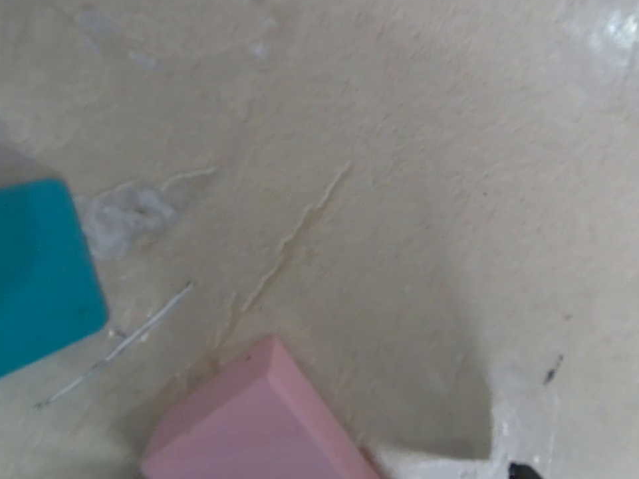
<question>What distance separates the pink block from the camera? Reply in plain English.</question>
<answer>Looks like 3.2 in.</answer>
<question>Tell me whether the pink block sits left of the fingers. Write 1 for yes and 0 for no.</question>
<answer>1</answer>
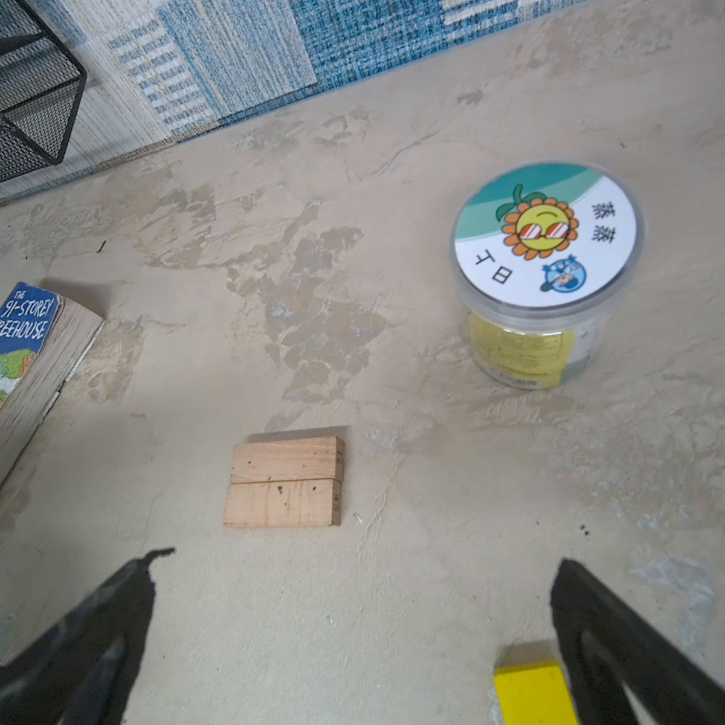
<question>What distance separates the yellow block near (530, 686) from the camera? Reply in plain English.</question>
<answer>Looks like 7.1 in.</answer>
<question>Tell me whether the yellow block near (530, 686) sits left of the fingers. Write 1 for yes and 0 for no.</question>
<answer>0</answer>
